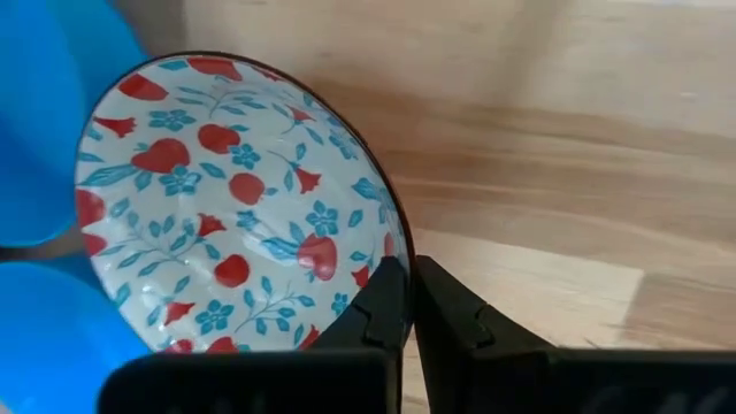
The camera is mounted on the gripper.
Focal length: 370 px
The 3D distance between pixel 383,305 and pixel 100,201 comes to 0.117 metres.
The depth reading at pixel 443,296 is 0.077 metres.
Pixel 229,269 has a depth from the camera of 0.146 metres.
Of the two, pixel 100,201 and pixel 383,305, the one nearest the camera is pixel 383,305.
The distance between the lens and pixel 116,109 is 0.118 metres.
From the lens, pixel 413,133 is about 0.145 metres away.
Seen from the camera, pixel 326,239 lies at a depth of 0.137 metres.
